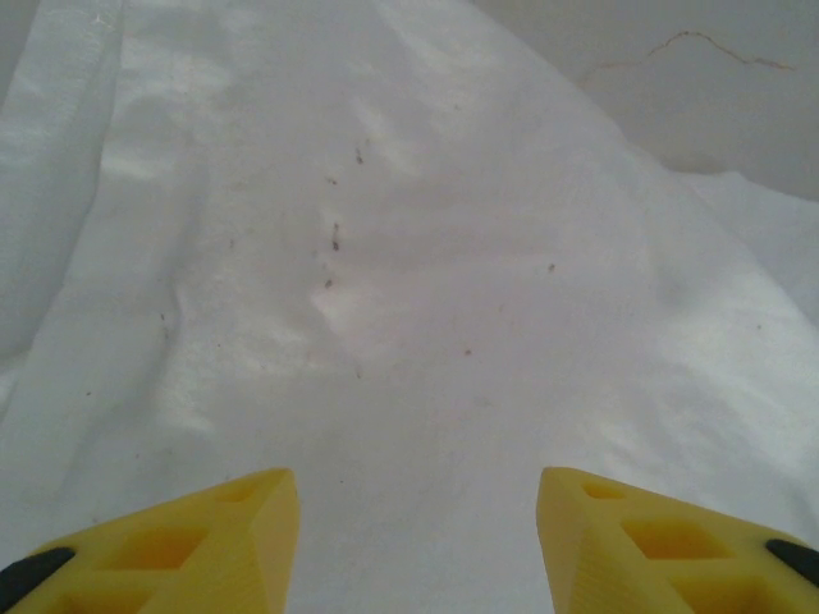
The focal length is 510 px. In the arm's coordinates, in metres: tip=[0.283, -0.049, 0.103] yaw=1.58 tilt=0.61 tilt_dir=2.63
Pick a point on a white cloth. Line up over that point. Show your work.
White cloth: at (379, 265)
Going straight down, the gripper lands at: (338, 425)
Error right in the image ~ 0.015 m
Error up in the image ~ 0.056 m
Image right, in the arm's axes = (cos(yaw), sin(yaw)) = (cos(1.58), sin(1.58)) = (-0.009, 1.000)
Image up, in the arm's axes = (-sin(yaw), cos(yaw)) = (-1.000, -0.009)
Move = error right * image right + error up * image up = 0.015 * (-0.009, 1.000) + 0.056 * (-1.000, -0.009) = (-0.056, 0.014) m
Goal = tip + move = (0.283, -0.049) + (-0.056, 0.014) = (0.227, -0.035) m
Distance to move = sqrt((-0.056)**2 + 0.014**2) = 0.058 m
Lined up already (within 0.02 m)? 0.058 >= 0.02, so no
